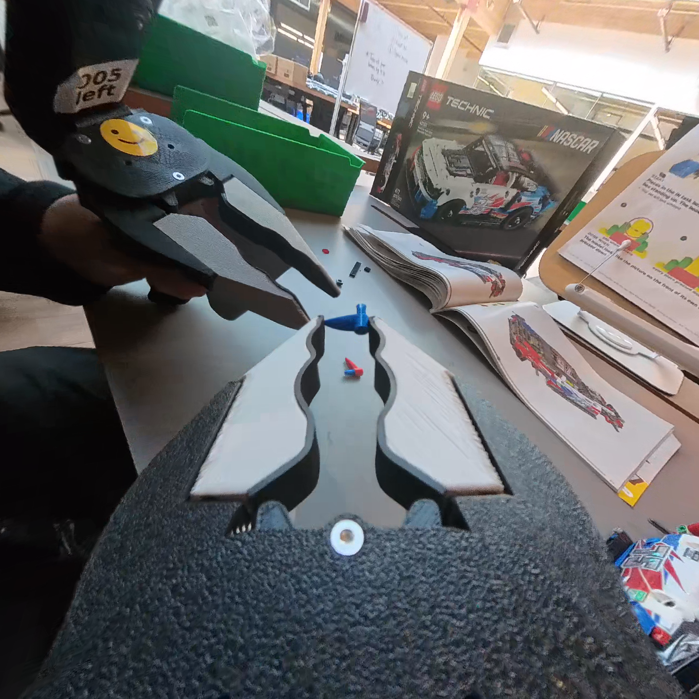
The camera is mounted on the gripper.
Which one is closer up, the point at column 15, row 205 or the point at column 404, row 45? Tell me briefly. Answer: That's the point at column 15, row 205.
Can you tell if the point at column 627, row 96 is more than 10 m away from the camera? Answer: No
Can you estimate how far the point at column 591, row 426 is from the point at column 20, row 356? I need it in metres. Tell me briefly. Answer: Looks like 0.59 m.
